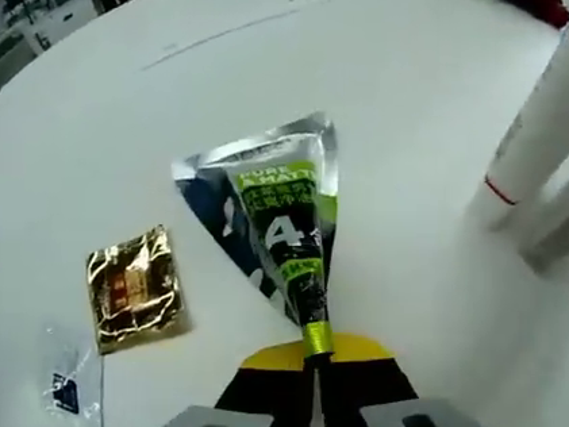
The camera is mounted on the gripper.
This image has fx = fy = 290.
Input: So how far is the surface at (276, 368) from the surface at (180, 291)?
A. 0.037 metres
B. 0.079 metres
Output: B. 0.079 metres
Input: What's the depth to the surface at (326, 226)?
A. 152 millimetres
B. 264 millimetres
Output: A. 152 millimetres
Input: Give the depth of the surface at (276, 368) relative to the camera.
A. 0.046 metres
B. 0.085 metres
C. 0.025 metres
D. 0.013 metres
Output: B. 0.085 metres
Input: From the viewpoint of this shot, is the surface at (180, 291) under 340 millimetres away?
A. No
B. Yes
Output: B. Yes
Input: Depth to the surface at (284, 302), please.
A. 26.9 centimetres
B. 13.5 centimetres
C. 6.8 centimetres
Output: B. 13.5 centimetres
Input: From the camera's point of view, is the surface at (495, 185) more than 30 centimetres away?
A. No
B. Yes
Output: A. No
